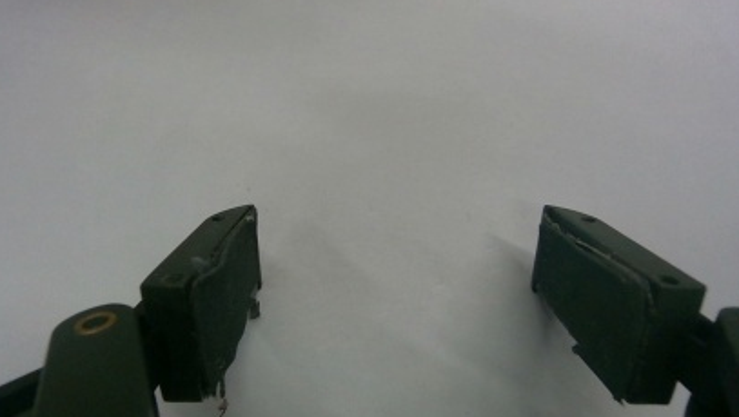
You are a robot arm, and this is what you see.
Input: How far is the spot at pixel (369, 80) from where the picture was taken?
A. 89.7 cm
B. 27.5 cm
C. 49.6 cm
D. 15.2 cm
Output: D
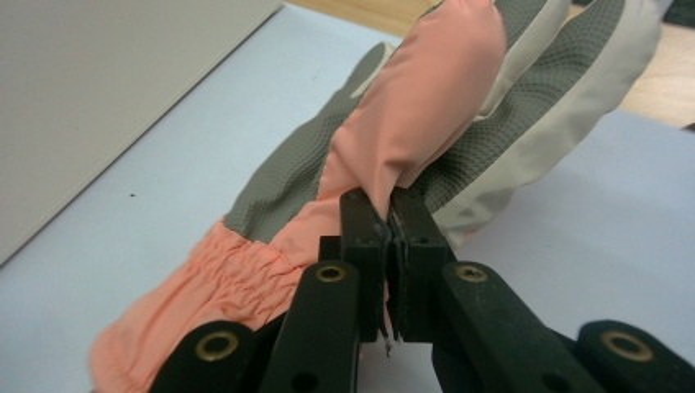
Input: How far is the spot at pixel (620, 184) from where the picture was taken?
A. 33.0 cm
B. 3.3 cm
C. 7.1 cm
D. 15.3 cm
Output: D
